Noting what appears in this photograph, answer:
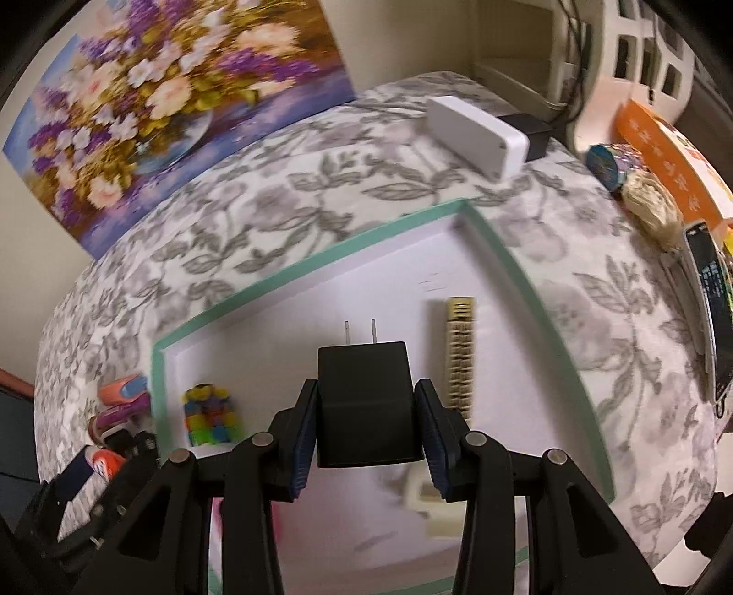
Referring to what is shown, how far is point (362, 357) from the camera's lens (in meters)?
0.114

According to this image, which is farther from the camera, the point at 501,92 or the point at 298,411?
the point at 501,92

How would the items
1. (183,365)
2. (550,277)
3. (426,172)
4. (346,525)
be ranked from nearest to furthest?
(346,525) < (550,277) < (183,365) < (426,172)

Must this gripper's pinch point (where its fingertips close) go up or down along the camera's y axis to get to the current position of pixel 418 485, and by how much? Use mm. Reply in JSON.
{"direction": "down", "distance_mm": 50}

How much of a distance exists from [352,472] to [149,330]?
262 millimetres

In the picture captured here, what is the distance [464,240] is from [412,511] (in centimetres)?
19.1

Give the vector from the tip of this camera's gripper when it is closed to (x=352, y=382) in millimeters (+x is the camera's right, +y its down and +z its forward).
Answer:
(-6, -10, -21)

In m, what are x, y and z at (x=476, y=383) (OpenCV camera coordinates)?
(0.069, 0.042, 0.161)

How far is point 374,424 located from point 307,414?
0.025m

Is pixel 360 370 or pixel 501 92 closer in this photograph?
pixel 360 370

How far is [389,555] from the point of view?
0.130 meters

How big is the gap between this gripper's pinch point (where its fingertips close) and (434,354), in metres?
0.062

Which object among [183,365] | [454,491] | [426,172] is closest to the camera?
[454,491]

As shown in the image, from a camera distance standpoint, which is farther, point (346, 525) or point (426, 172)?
point (426, 172)

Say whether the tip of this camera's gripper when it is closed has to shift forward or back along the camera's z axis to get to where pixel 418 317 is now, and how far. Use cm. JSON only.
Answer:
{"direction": "forward", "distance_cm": 5.6}

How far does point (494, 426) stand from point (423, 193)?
19.3 centimetres

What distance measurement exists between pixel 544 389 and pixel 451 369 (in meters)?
0.068

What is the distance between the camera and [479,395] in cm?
15.7

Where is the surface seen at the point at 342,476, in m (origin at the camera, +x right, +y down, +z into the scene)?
(-0.014, 0.102, 0.157)

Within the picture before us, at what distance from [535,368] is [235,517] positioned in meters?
0.175

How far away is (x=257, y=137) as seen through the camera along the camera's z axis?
1.088ft

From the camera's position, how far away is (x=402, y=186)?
23.4 centimetres

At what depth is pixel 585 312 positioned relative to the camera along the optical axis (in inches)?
6.24

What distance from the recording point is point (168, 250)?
27.8 cm

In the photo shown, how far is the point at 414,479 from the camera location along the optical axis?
0.122 metres

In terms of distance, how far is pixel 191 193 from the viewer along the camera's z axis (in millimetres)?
325

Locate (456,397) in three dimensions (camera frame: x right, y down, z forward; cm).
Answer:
(4.9, 4.5, 14.2)
